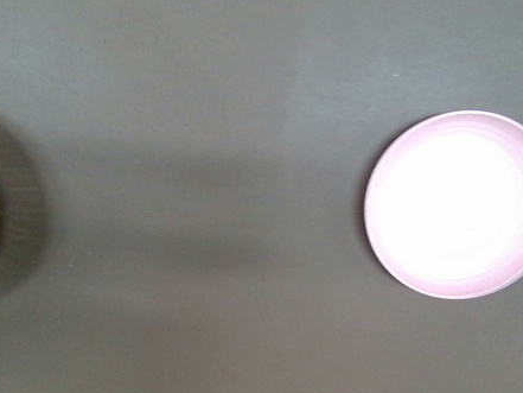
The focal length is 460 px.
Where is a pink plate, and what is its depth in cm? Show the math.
Position in the image: (464, 189)
Edges: (463, 111), (463, 298)
Size in pixels = 298 − 111 = 187 px
Physical size ≈ 19.7 cm
Depth = focal length × physical size ÷ size in pixels = 460 × 19.7 ÷ 187 = 48.5 cm
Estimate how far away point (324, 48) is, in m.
0.468
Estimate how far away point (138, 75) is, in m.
0.487
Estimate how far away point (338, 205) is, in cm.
50.5
